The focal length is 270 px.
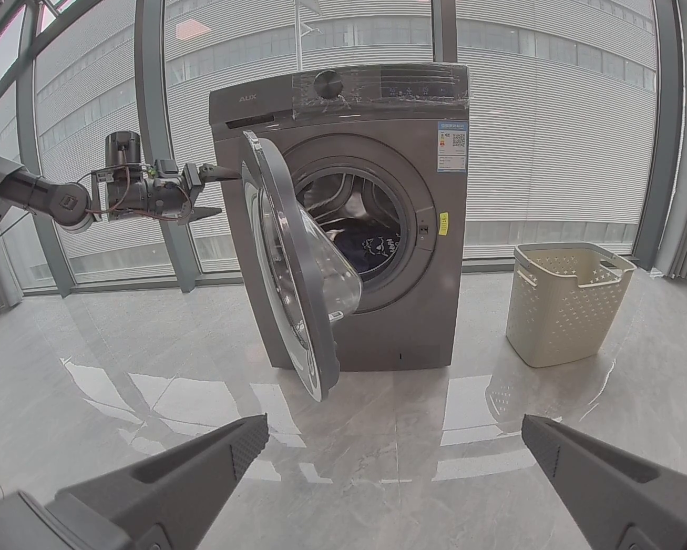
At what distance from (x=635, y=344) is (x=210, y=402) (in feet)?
5.151

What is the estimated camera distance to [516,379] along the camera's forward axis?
70.7cm

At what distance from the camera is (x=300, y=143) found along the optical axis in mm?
576

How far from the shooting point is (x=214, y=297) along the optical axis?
147.5 cm

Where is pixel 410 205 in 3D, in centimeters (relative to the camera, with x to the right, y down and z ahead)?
(15.1, -16.1, 60.3)

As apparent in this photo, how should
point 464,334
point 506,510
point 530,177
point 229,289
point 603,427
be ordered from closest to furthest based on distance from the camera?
point 506,510 < point 603,427 < point 464,334 < point 530,177 < point 229,289

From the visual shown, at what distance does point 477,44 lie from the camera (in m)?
0.928

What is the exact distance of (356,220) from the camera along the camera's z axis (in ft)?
2.408

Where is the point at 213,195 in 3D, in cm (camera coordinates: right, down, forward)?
(-73.4, -43.6, 145.5)

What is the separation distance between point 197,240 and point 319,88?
1.374m

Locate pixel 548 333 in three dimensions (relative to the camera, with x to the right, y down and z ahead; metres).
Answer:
(0.598, 0.173, 0.657)

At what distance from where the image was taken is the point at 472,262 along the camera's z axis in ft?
4.658

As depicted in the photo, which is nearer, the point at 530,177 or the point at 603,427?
the point at 603,427

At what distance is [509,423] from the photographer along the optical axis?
0.585m

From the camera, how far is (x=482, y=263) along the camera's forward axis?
4.603ft

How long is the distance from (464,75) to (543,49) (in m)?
1.066

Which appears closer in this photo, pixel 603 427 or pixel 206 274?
pixel 603 427

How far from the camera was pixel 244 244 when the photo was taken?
2.310 feet

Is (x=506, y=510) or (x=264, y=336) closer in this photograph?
(x=506, y=510)

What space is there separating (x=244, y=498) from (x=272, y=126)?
84.3 centimetres

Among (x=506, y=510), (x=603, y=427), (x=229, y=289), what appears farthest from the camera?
(x=229, y=289)

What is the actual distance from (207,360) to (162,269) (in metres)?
1.059

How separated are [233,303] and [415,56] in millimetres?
1493
